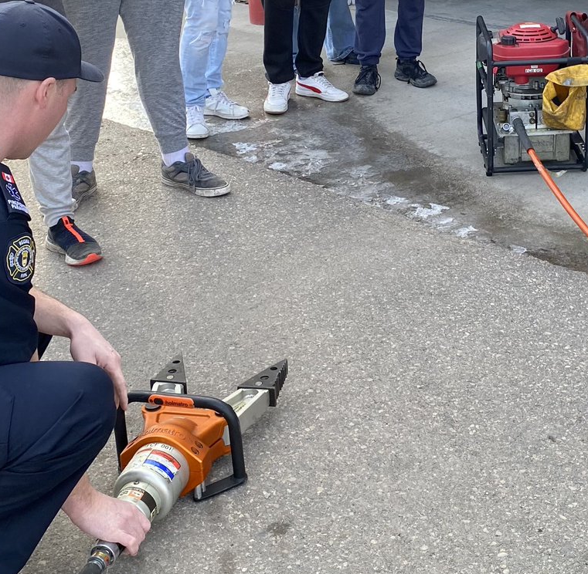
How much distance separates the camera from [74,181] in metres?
4.39

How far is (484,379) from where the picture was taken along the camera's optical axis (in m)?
2.95

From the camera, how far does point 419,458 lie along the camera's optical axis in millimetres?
2631

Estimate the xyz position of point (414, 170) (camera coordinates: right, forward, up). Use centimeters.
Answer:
(56, 455, 54)

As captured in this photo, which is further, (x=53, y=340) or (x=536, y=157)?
(x=536, y=157)

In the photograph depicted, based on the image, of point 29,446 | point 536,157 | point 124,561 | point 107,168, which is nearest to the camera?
point 29,446

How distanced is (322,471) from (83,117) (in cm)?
219

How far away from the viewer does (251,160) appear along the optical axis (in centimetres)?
481

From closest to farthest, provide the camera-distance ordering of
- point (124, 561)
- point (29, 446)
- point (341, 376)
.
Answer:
point (29, 446) < point (124, 561) < point (341, 376)

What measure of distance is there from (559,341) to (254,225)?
1.48 meters

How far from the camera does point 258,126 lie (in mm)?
5254

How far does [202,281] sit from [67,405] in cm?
166

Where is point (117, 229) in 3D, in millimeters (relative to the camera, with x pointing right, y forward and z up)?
(-731, 4157, 240)

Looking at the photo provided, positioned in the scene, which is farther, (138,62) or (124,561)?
(138,62)

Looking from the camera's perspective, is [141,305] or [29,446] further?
[141,305]

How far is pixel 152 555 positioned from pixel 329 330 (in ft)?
3.69

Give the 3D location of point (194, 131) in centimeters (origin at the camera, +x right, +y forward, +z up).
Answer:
(-51, 506, 79)

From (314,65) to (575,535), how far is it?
371cm

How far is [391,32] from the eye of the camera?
262 inches

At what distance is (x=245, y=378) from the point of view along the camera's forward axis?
3067 millimetres

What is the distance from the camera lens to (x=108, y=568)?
7.66 feet

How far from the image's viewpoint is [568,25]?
172 inches

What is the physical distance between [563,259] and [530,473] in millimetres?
1317
